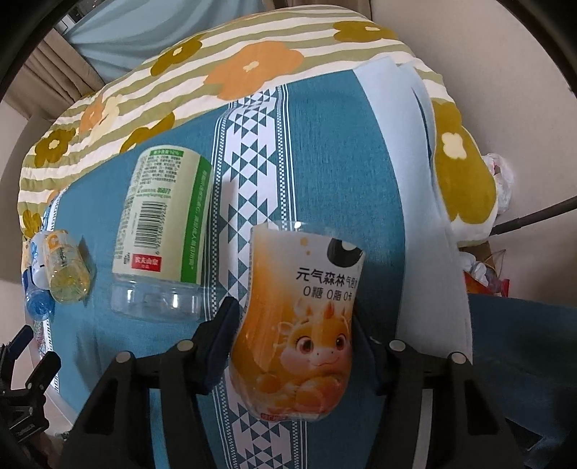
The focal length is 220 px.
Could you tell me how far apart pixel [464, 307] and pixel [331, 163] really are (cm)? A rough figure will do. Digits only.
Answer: 13
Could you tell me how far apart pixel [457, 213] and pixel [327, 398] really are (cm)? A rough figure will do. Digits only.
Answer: 32
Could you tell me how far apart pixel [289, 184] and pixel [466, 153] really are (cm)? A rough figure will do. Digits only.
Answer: 30
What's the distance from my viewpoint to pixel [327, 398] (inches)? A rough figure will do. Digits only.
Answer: 3
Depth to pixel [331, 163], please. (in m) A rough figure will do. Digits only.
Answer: 0.15
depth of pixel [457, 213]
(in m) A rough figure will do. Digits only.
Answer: 0.26
